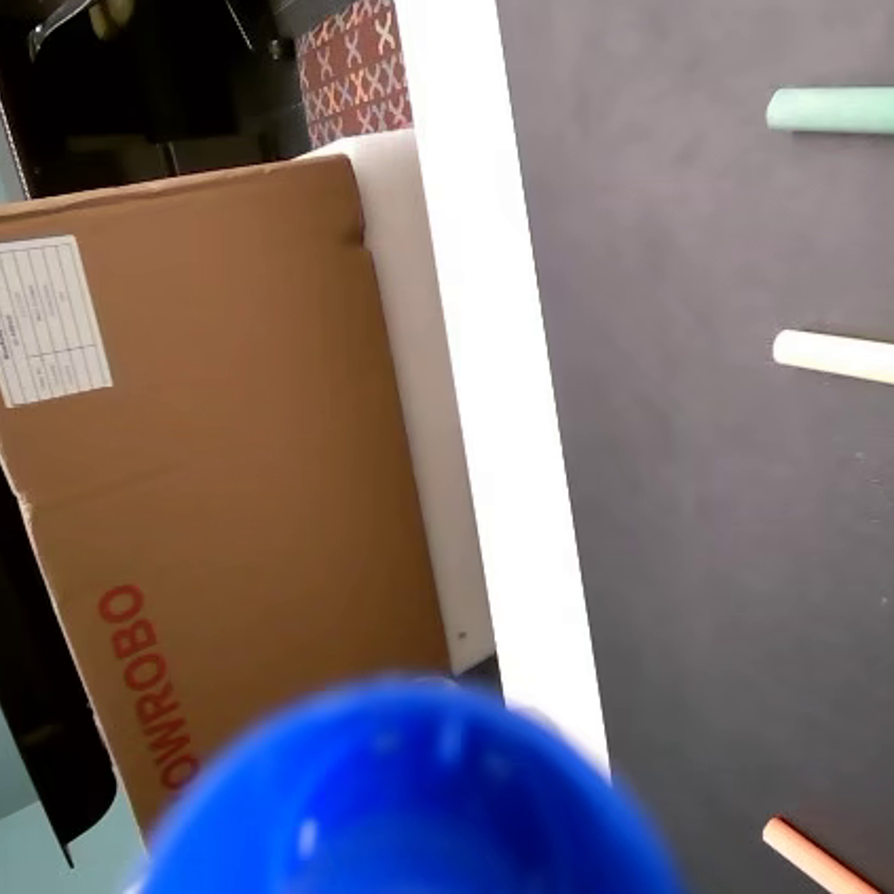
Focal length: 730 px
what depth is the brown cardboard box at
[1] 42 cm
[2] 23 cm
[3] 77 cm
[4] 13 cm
[1] 42 cm
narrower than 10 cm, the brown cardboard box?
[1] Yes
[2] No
[2] No
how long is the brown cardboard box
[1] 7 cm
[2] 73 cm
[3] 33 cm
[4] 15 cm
[3] 33 cm
